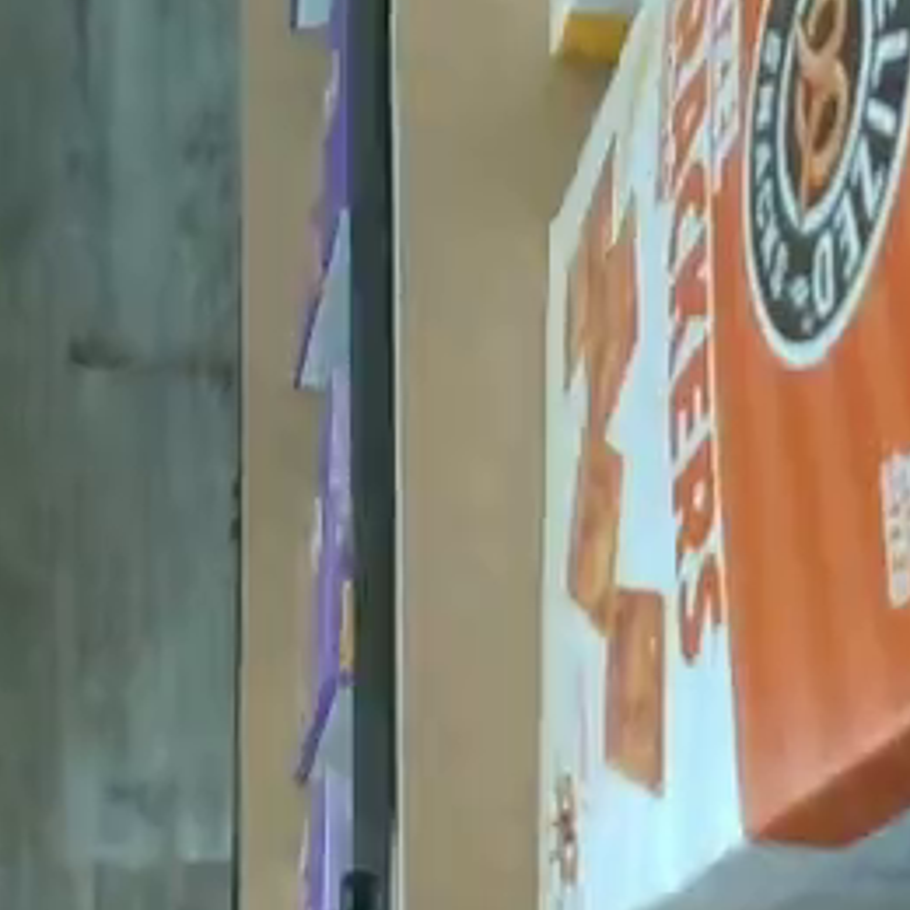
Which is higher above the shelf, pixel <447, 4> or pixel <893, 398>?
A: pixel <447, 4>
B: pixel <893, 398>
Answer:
B
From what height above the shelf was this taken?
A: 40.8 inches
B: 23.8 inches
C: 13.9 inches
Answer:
C
